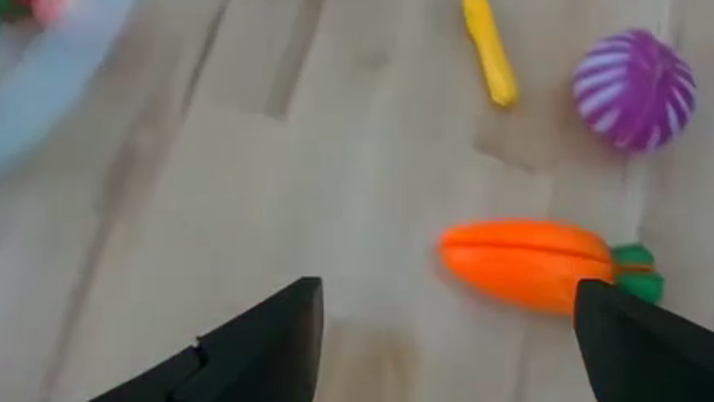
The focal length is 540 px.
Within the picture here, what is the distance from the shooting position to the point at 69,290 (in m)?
0.231

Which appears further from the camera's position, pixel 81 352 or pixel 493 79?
pixel 493 79

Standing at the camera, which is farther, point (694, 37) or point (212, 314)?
point (694, 37)

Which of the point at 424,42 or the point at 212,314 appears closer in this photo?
the point at 212,314

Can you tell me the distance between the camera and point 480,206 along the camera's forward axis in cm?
24.9

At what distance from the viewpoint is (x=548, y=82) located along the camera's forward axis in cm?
26.6

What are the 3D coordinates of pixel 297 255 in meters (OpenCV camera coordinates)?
(-0.025, 0.024, 0.239)

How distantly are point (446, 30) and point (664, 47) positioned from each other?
101 millimetres

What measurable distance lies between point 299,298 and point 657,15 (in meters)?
0.279

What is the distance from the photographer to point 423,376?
22.9cm

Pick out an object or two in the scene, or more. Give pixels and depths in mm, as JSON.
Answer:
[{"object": "carrot", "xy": [532, 263], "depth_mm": 210}]

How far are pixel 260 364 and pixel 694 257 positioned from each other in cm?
24.9

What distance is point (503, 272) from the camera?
0.213 metres

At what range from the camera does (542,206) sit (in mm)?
250

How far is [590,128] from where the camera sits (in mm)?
249

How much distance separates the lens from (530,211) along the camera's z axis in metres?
0.250

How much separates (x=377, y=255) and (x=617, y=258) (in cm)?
10.1

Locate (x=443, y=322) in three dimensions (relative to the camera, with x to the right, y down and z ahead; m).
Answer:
(0.038, 0.053, 0.235)
